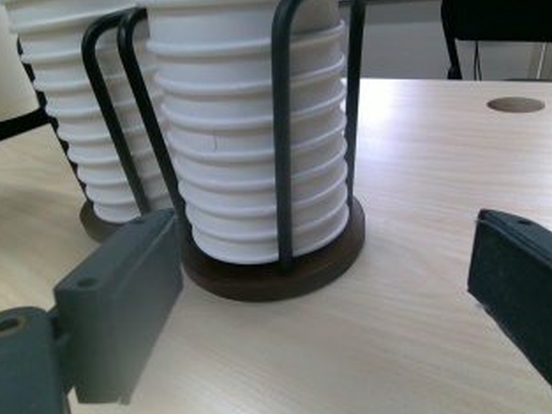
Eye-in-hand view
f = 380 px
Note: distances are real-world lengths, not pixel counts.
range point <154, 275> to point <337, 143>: 117 mm
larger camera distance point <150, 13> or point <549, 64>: Point <549, 64>
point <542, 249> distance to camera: 73 mm
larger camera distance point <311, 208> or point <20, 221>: Point <20, 221>
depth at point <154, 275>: 86 mm
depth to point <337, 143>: 179 mm
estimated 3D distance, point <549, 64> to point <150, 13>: 1508 mm
